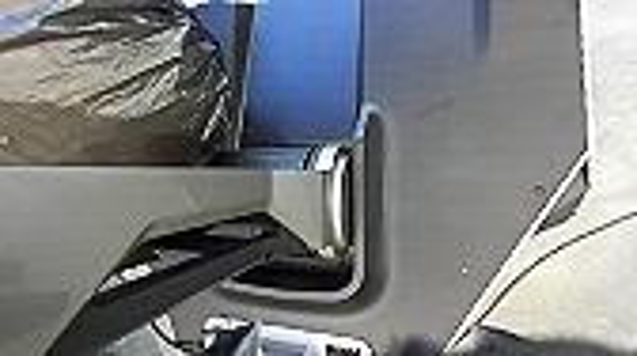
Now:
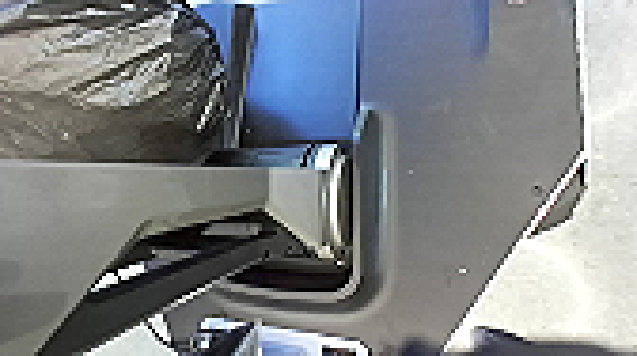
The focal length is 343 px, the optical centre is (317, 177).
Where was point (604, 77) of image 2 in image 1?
[617, 99]
